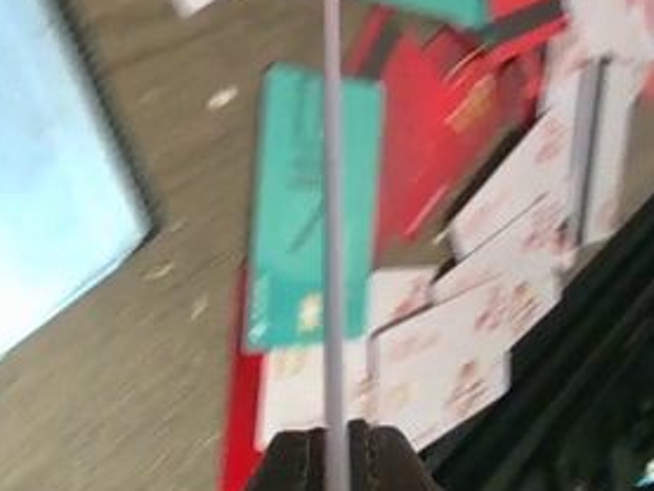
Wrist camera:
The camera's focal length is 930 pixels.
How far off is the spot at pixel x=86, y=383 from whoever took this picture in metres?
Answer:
Around 0.243 metres
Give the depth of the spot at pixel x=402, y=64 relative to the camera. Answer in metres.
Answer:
Around 0.321 metres
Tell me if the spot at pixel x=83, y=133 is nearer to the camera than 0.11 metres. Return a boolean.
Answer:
False
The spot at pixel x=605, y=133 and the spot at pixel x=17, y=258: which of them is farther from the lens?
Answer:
The spot at pixel x=605, y=133
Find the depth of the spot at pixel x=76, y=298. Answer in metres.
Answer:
Around 0.237 metres
